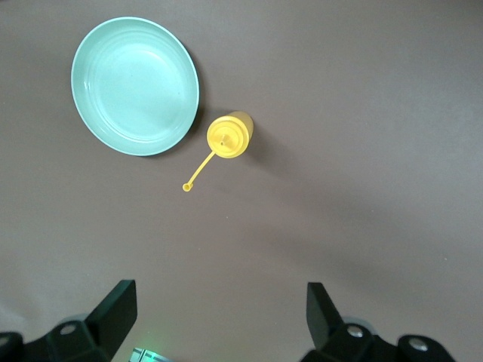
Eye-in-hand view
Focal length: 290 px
Prompt: I'm curious how wide the plate is. Give it in centimeters. Just the number.
Response: 19.8

Prompt: How far is the plate from where the picture was taken? Give it in centimeters. Just the number.
Response: 44.9

